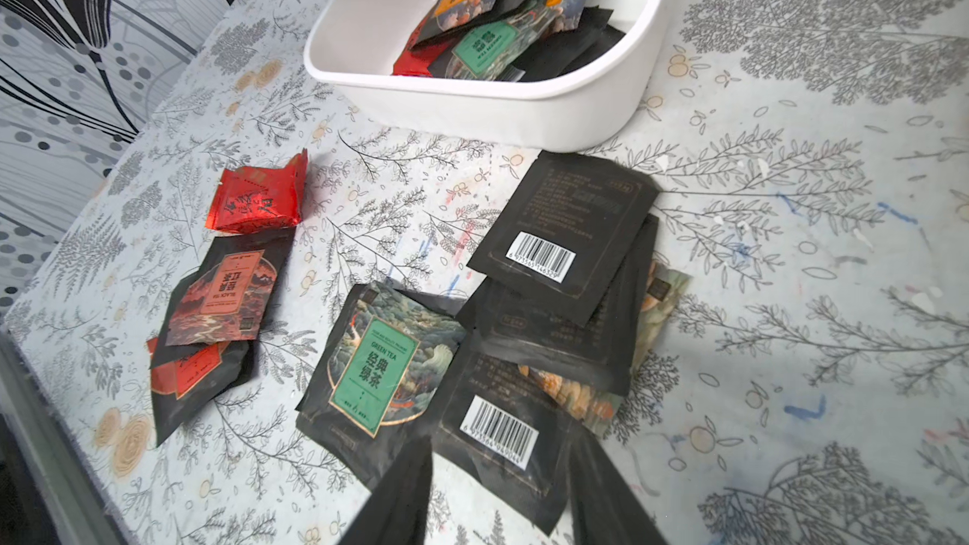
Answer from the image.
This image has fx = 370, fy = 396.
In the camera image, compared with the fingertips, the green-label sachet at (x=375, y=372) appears higher.
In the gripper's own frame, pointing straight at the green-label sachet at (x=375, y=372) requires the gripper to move down.
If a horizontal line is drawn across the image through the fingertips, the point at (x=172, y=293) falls above it.
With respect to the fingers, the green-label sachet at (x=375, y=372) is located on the left.
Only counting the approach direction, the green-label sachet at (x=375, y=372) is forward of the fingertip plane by 3.6 in.
